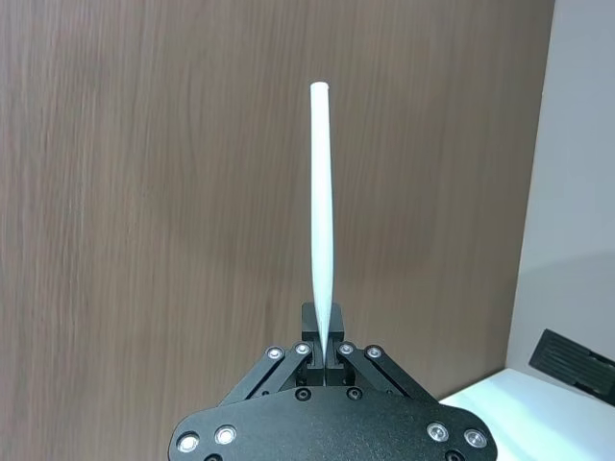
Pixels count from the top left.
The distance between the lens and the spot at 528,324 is 68.8 centimeters.
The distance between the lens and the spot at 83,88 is 23.8 centimeters.
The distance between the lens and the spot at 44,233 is 23.4 centimeters.
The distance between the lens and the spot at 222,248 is 31.5 centimeters.
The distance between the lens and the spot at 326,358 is 16.1 centimeters.
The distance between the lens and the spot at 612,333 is 57.3 centimeters.
